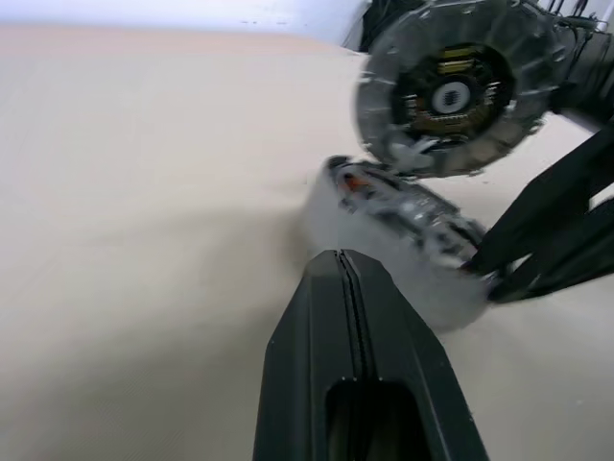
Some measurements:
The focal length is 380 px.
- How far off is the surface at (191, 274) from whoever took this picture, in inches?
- about 5.9 inches
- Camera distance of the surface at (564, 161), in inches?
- about 5.0 inches
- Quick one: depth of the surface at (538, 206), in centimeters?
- about 12.6 centimeters
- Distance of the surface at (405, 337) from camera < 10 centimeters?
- yep
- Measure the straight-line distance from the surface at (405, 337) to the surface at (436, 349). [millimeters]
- about 6 millimeters
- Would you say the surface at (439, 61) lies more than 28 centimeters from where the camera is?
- nope
